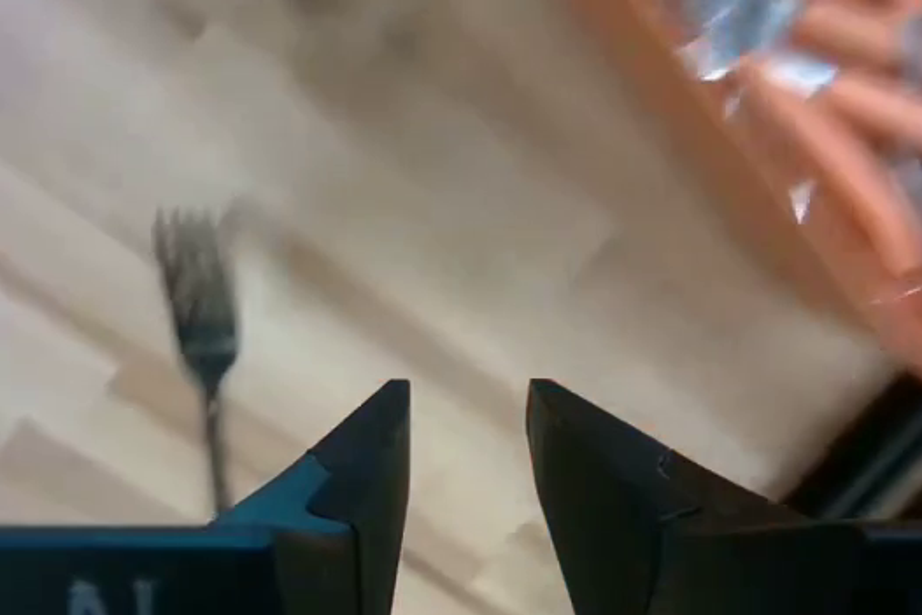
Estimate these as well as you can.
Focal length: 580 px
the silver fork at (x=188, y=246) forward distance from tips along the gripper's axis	4.9 in
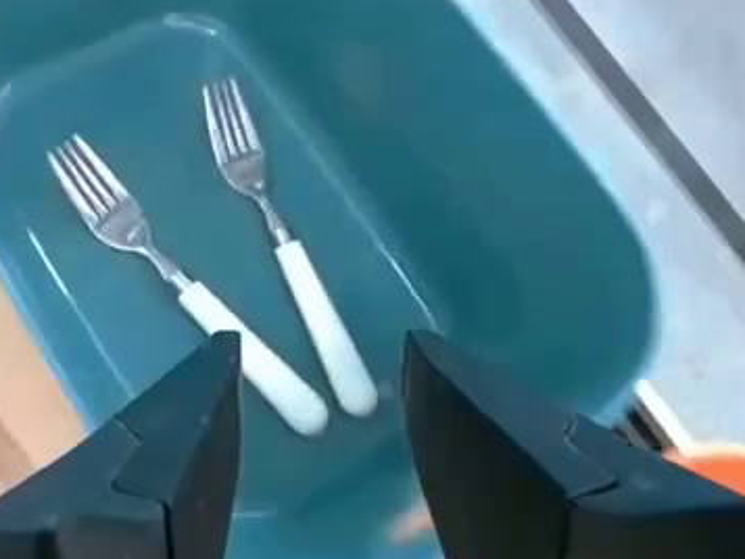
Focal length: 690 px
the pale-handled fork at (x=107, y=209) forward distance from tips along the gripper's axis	8.2 in
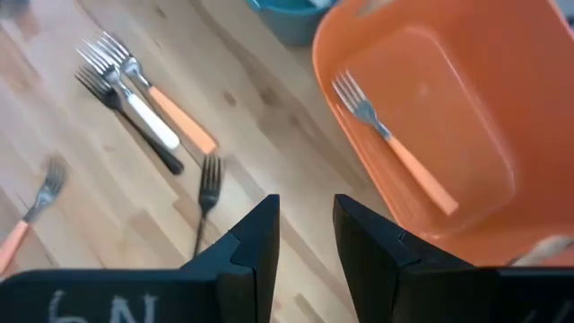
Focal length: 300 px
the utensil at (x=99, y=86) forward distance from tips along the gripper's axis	11.2 in
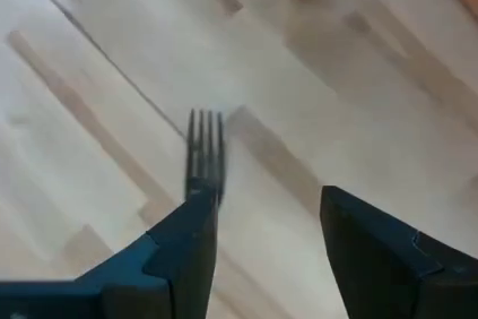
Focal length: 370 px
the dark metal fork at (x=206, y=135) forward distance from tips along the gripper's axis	5.0 in
